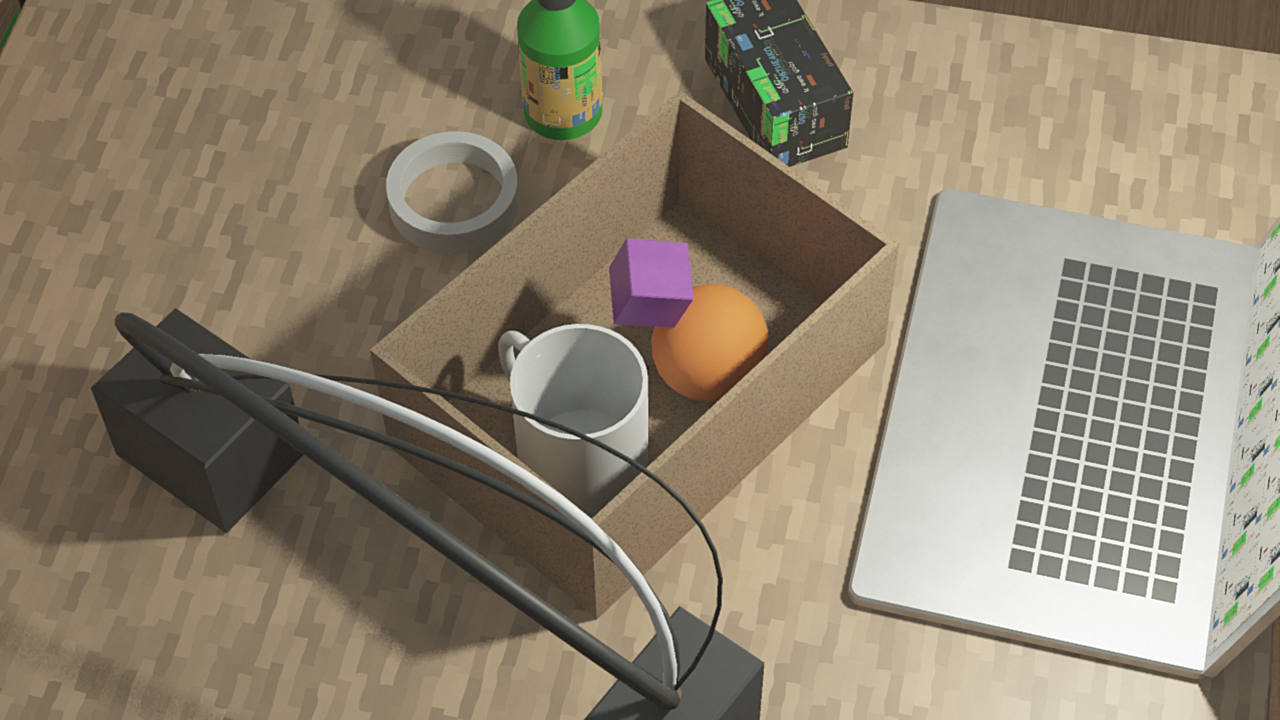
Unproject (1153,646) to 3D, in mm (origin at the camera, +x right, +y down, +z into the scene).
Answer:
(334, 186, 1475)

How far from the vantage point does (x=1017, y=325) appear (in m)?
1.617

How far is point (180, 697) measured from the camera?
147.4 cm

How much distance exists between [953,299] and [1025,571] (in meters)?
0.224

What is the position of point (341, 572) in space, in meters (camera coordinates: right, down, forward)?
(-0.201, 0.143, 1.524)

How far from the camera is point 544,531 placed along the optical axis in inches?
57.70

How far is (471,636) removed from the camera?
149.7cm

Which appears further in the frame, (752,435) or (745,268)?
(745,268)

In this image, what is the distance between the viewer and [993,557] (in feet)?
4.964

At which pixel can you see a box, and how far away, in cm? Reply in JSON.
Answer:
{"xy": [778, 78], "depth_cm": 167.7}

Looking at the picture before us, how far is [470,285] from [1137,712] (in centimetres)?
51.9

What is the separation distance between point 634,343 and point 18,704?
0.488 metres

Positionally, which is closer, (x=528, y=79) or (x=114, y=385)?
(x=114, y=385)

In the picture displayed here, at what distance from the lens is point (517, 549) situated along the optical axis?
60.07 inches

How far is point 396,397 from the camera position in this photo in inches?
59.18

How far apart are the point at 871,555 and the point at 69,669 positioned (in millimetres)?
534

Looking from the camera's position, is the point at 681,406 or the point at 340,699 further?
the point at 681,406

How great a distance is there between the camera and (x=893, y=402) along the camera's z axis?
158.2cm
